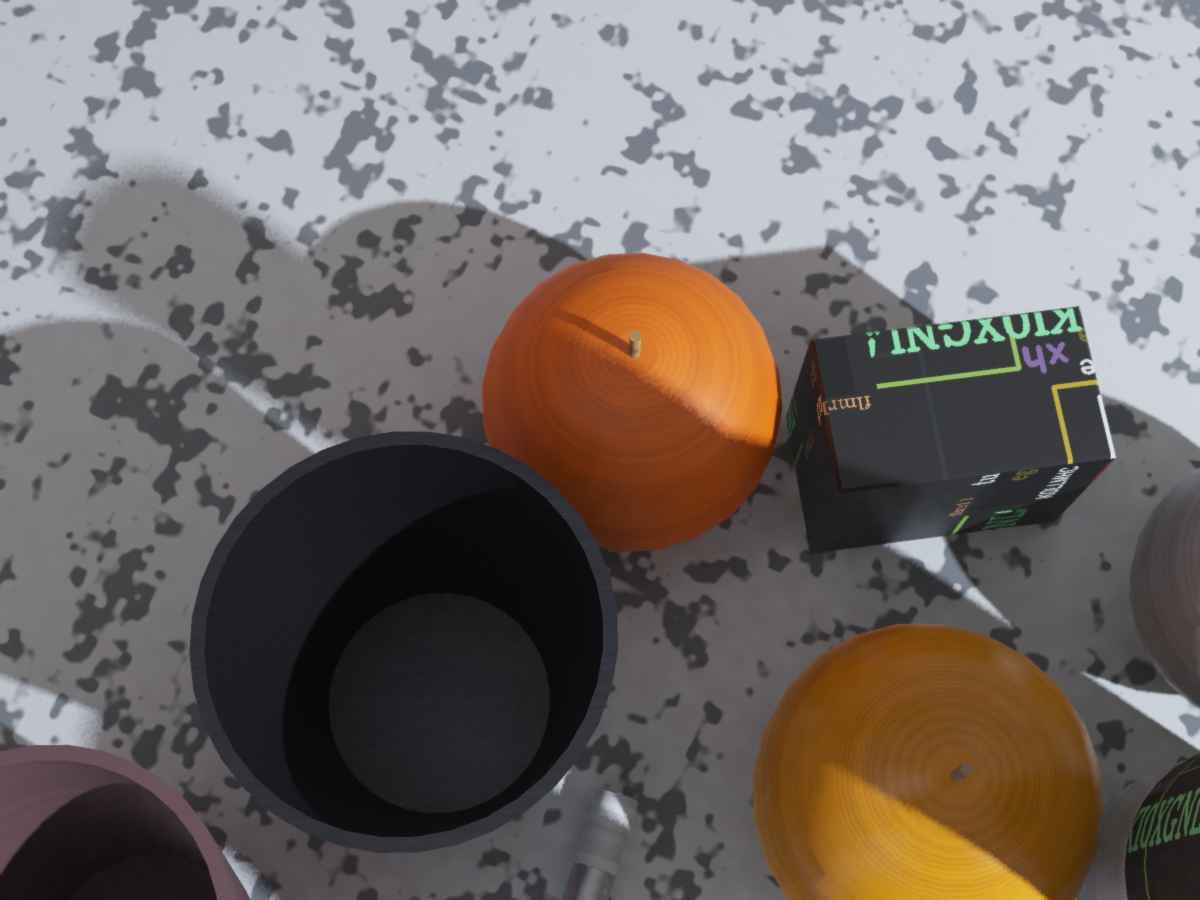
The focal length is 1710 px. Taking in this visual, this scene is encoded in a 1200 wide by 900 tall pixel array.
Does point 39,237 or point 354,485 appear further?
point 39,237

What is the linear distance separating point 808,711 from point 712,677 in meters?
0.061

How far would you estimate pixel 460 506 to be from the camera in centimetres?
37.9

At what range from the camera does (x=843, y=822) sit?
13.80 inches

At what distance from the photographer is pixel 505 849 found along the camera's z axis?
0.411m

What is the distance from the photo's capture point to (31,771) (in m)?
0.335

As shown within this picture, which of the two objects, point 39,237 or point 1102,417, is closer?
point 1102,417

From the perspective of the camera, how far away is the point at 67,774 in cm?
34.0

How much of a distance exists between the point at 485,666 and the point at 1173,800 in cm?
16.3

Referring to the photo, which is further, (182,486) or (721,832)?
(182,486)

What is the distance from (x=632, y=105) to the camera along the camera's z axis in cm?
47.3

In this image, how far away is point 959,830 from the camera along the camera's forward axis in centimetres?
34.5

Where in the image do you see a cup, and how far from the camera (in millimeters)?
[403,642], 423 millimeters

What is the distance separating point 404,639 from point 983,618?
145 millimetres

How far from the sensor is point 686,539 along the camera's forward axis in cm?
40.4

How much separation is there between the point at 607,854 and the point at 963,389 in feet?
0.447

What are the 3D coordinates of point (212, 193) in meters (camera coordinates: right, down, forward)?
(-0.106, -0.070, 0.465)

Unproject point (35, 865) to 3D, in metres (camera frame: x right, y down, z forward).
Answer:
(-0.125, 0.092, 0.379)
